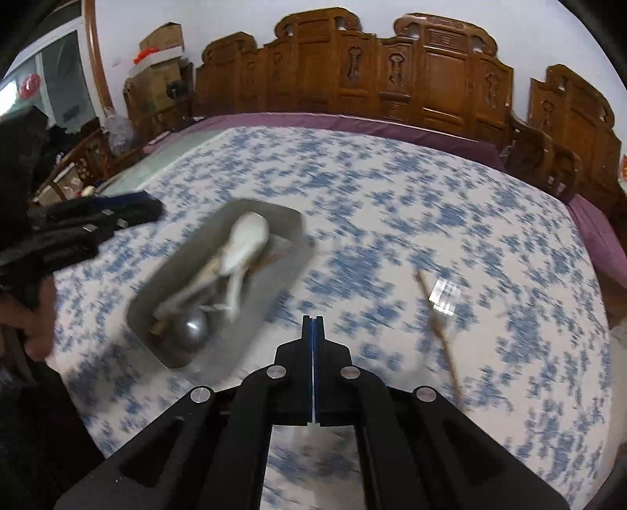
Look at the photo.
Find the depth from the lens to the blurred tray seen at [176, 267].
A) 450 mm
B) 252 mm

B

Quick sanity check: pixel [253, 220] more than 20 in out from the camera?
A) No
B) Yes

A

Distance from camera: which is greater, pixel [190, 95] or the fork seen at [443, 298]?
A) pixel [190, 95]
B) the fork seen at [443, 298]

A

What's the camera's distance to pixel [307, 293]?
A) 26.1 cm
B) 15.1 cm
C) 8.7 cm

A

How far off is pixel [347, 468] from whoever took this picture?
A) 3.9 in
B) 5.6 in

B

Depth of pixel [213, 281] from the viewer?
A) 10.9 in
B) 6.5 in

A

